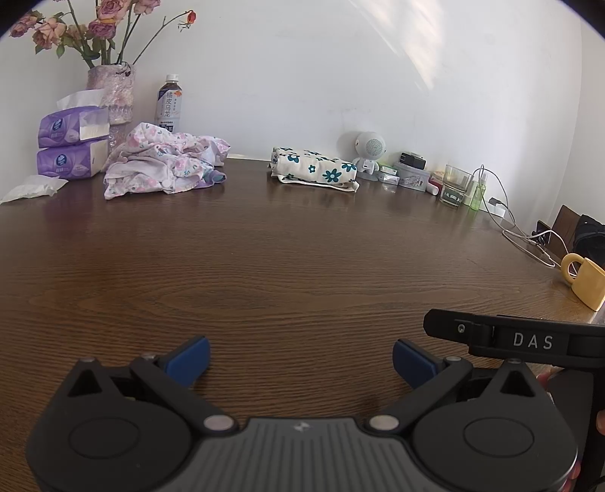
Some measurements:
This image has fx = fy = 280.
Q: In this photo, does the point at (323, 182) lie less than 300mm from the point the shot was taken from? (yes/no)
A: no
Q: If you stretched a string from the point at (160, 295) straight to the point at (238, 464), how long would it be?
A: 174mm
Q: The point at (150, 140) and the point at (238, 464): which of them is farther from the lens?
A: the point at (150, 140)
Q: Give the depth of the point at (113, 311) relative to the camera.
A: 164mm
